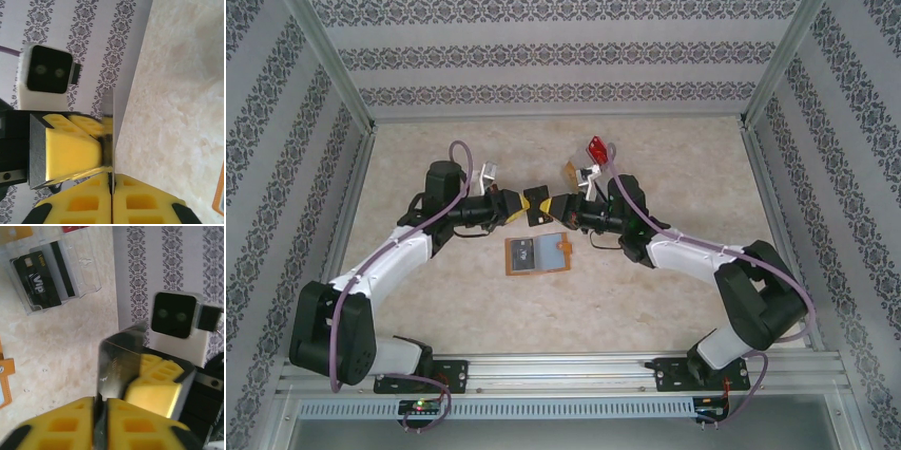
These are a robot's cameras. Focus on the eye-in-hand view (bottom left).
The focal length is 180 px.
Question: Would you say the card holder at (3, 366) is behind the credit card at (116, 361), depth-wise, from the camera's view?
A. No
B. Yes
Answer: B. Yes

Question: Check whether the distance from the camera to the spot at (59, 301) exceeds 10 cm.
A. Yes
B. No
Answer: A. Yes

